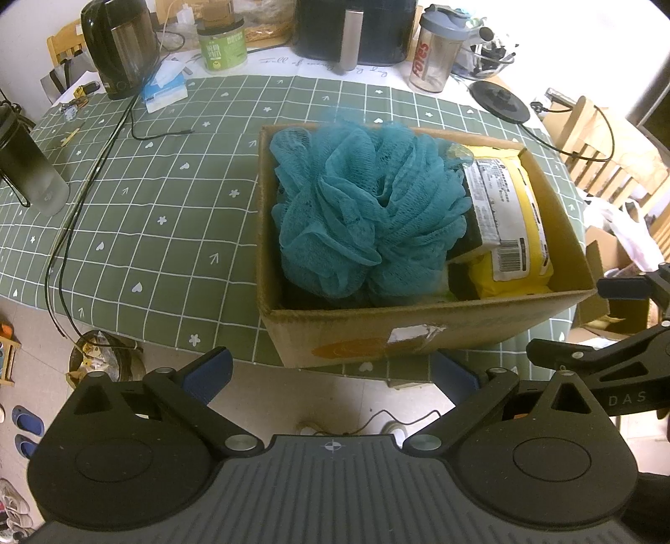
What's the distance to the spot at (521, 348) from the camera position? about 341 mm
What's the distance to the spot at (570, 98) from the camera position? about 733 mm
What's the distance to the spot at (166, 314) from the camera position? about 325 mm
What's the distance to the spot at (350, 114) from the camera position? about 481 mm
